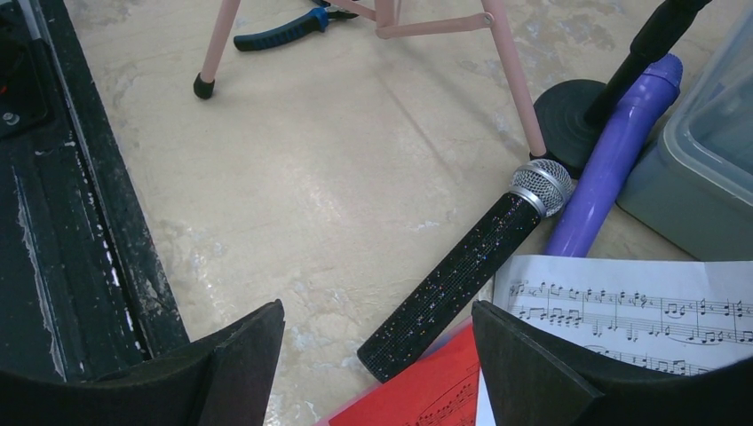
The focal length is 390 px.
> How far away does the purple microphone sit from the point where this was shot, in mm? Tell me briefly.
The purple microphone sits about 327 mm away.
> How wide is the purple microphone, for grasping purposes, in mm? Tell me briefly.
Probably around 33 mm.
